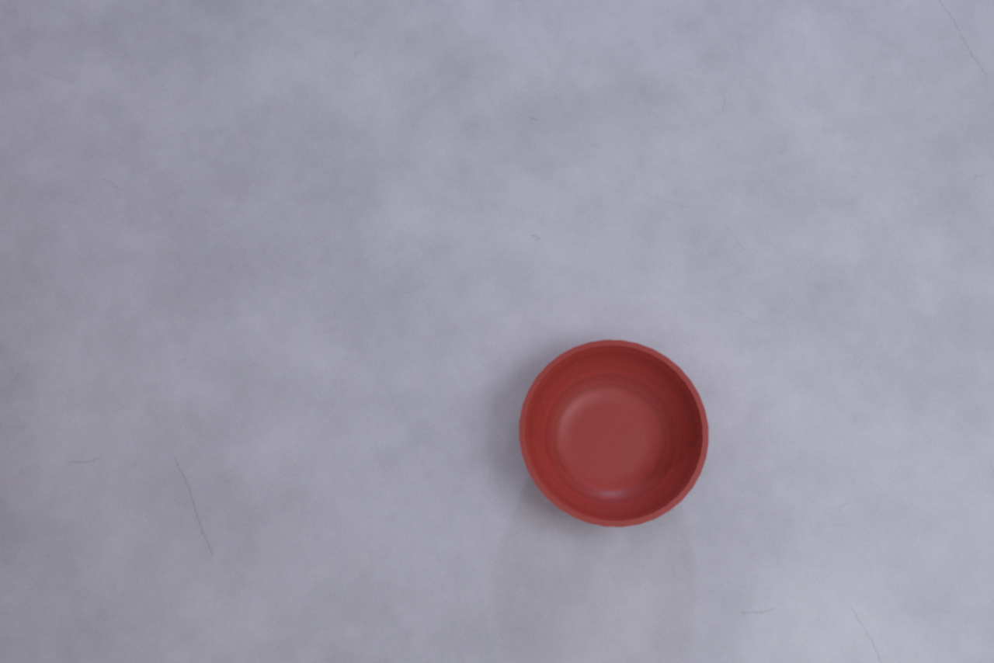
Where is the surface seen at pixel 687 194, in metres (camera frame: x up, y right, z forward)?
(0.075, 0.105, 0.643)

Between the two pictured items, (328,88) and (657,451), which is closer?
(657,451)

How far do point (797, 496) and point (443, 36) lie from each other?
32.2 cm

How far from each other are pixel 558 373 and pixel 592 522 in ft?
0.26

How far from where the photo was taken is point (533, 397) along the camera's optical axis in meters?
0.59

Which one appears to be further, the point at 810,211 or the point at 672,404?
the point at 810,211

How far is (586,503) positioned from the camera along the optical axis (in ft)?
1.92

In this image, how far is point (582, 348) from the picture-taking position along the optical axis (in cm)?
59.1

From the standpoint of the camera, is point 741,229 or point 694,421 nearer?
point 694,421

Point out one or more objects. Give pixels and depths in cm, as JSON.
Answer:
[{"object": "bowl", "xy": [613, 433], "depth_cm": 60.4}]

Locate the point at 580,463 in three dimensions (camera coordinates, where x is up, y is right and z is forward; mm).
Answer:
(-68, 43, 600)

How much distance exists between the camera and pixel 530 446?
0.58 metres

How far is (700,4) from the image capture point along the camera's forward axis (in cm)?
67.3

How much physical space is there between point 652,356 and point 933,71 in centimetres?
24.3

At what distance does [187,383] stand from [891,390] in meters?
0.37

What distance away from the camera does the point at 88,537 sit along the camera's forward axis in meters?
0.59

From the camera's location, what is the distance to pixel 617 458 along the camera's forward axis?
601mm

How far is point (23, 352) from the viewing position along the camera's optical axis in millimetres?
620
